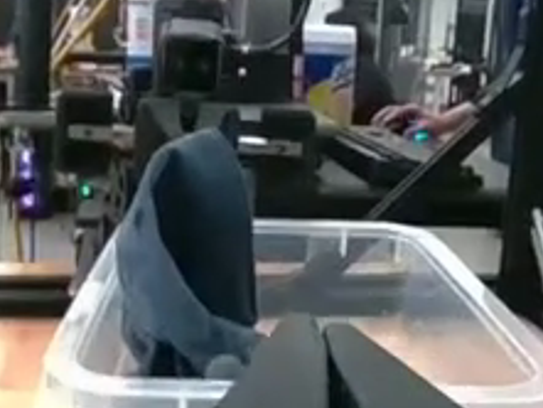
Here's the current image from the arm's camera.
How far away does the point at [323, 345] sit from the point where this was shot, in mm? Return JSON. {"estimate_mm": 96}
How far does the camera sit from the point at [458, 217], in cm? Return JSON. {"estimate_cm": 83.6}
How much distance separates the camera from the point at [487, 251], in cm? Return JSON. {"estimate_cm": 75.2}
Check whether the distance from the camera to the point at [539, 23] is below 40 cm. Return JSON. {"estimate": false}
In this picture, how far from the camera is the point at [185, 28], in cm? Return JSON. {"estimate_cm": 56.3}
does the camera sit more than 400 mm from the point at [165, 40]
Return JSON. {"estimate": true}
